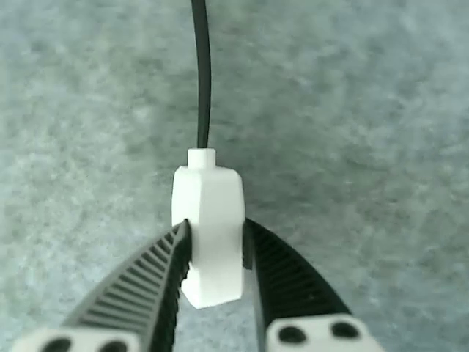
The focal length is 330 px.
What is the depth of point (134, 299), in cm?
8.5
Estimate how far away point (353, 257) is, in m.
0.135
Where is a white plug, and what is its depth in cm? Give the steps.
Location: (209, 193)
Opposite edges: (208, 148), (208, 306)
Size in pixels = 306 - 148 = 158 px
Actual size ≈ 5.7 cm
Distance from the camera = focal length · actual size / size in pixels = 330 · 5.7 / 158 = 11.9 cm
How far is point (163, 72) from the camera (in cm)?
13.5
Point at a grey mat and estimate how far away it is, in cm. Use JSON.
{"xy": [366, 110], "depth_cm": 12.6}
